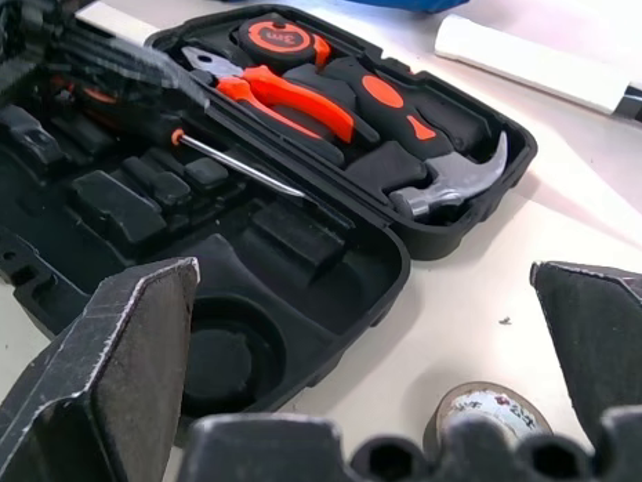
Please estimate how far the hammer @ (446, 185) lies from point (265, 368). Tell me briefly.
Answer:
Around 113 mm.
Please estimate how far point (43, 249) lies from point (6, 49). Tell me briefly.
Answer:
Around 87 mm.
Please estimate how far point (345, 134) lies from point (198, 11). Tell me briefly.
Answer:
Around 238 mm.
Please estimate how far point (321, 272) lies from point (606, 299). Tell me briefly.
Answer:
Around 137 mm.
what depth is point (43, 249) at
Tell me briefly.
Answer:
Roughly 205 mm.
